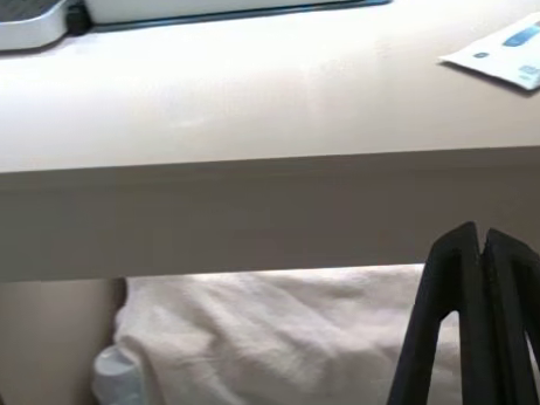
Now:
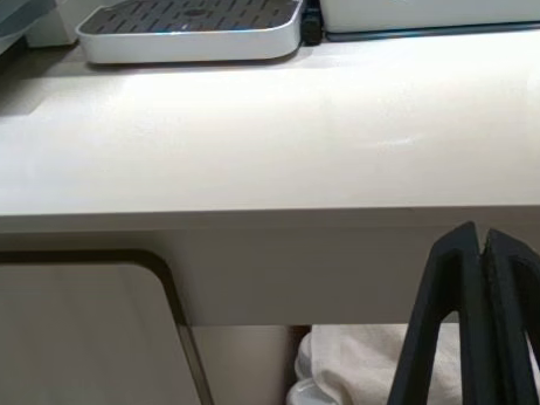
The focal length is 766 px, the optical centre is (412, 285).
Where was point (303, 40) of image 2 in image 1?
[69, 30]
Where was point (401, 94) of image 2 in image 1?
[131, 75]
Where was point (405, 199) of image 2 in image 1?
[80, 162]
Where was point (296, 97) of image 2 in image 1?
[38, 81]
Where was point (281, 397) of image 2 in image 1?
[90, 362]
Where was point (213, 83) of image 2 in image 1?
out of view
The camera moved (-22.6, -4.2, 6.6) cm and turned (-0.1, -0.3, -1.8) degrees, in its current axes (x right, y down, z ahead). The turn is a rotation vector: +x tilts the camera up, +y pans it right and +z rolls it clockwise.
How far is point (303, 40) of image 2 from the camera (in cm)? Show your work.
Same point in image 1: (69, 30)
Lens distortion: small
Without the rotation = (69, 30) rotated by (0.1, 0.3, 1.8) degrees = (82, 19)
Disparity in x = 82 − 303 = -221 px
Pixels from centre = 82 − 412 = -330 px
Depth = (focal length × move right − pixels from centre × move ahead) ÷ disparity = (766 × (-22.6) − (-330) × 6.6) ÷ (-221) = (-17311.6 − (-2178)) ÷ (-221) = -15133.6 ÷ (-221) = 68.5 cm
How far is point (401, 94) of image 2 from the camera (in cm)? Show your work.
Same point in image 1: (131, 75)
Lens distortion: small
Without the rotation = (131, 75) rotated by (0.1, 0.3, 1.8) degrees = (142, 65)
Disparity in x = 142 − 401 = -259 px
Pixels from centre = 142 − 412 = -270 px
Depth = (focal length × move right − pixels from centre × move ahead) ÷ disparity = (766 × (-22.6) − (-270) × 6.6) ÷ (-259) = (-17311.6 − (-1782)) ÷ (-259) = -15529.6 ÷ (-259) = 60.0 cm
